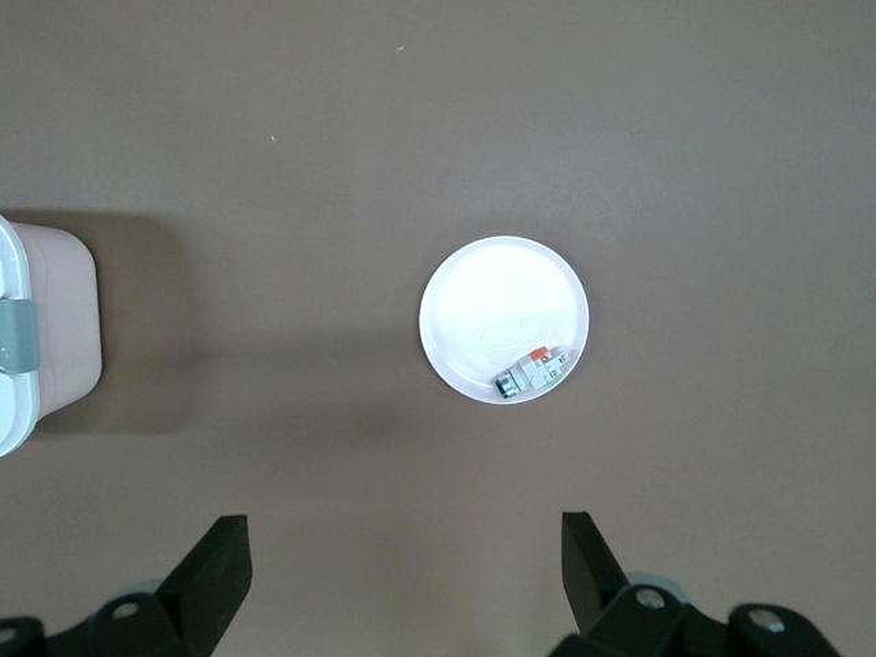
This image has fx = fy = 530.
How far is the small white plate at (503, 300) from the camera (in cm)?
58.4
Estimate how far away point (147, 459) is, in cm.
63.2
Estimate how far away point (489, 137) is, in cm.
56.8
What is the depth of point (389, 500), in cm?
62.9
